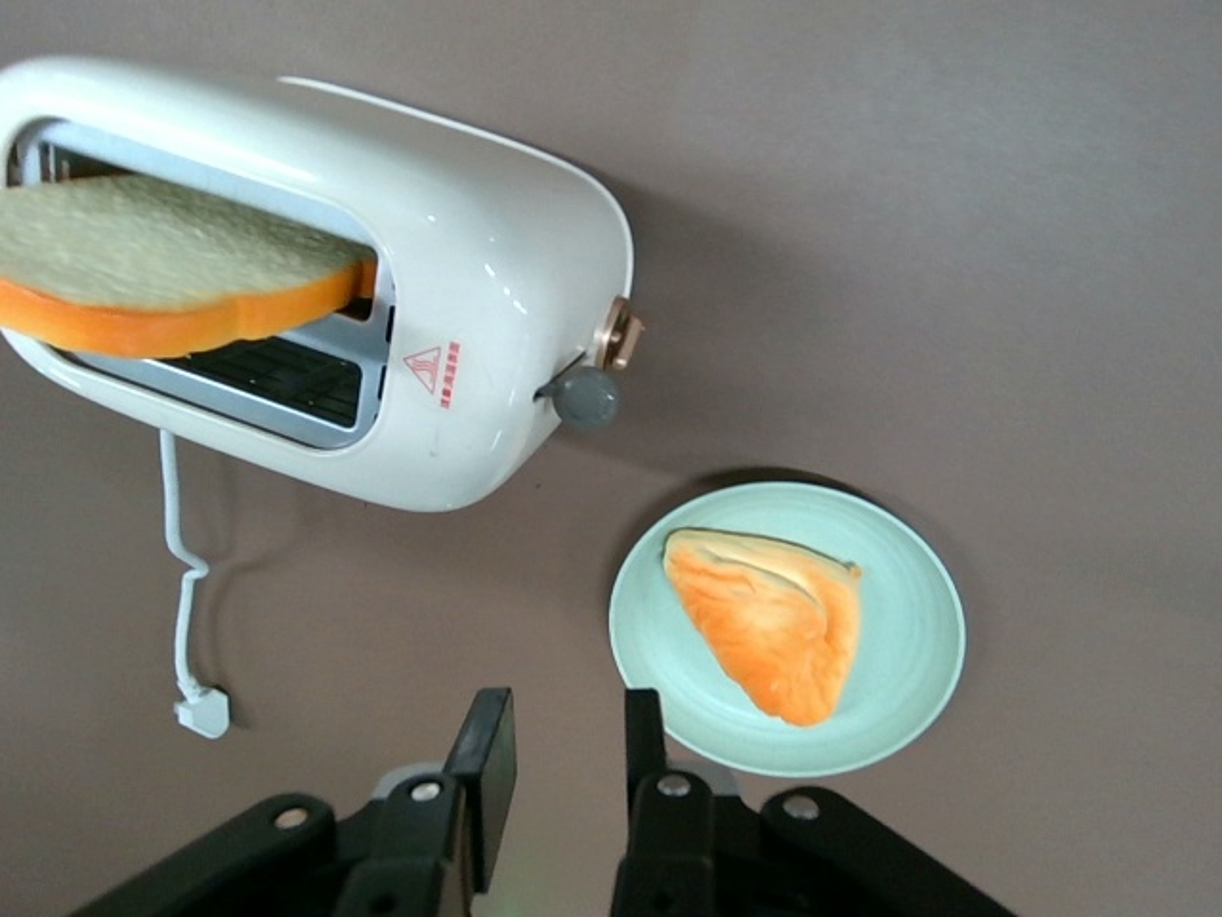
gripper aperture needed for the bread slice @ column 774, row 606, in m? 0.108 metres
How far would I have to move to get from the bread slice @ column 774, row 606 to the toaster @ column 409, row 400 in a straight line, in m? 0.229 metres
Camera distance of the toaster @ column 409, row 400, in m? 0.256 metres
